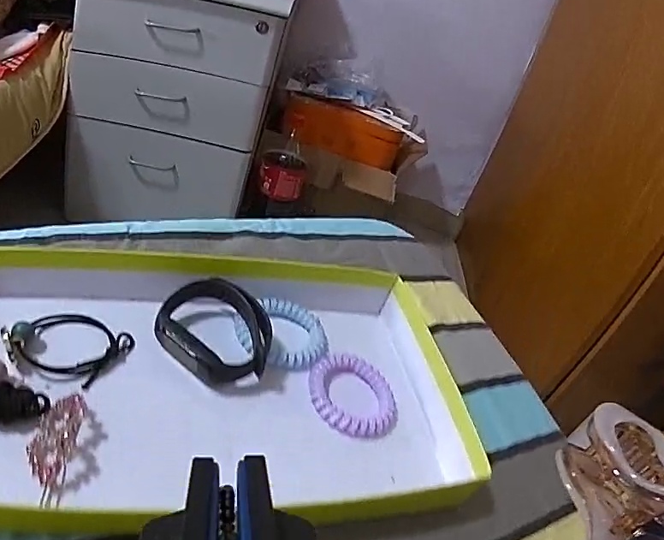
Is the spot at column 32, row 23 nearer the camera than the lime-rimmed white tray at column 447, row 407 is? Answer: nope
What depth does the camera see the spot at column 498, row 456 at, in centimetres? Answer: about 30.0 centimetres
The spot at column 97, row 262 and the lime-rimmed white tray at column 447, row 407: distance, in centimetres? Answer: about 21.3 centimetres
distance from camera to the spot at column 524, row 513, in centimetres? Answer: about 27.2 centimetres
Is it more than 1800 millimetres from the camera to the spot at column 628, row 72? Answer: nope
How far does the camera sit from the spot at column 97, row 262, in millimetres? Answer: about 273 millimetres
